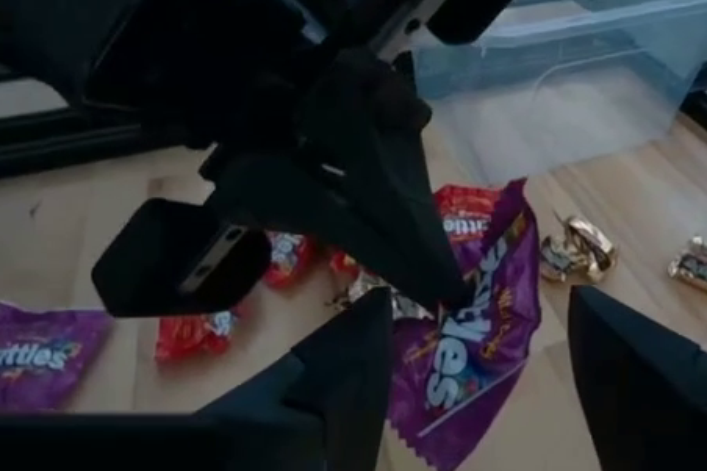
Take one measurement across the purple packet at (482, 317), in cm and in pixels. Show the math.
Actual size ≈ 6.4 cm
Edge pixels: (400, 435), (537, 240)
Size in pixels = sqrt((537 - 400)^2 + (435 - 240)^2) = 238 px
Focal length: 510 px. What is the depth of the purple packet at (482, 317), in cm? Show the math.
Distance = focal length * actual size / size in pixels = 510 * 6.4 / 238 = 13.7 cm
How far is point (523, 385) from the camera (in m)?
0.312
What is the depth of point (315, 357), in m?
0.073
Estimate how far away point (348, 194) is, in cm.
16.4
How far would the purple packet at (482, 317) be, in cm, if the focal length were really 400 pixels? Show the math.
Distance = focal length * actual size / size in pixels = 400 * 6.4 / 238 = 10.8 cm
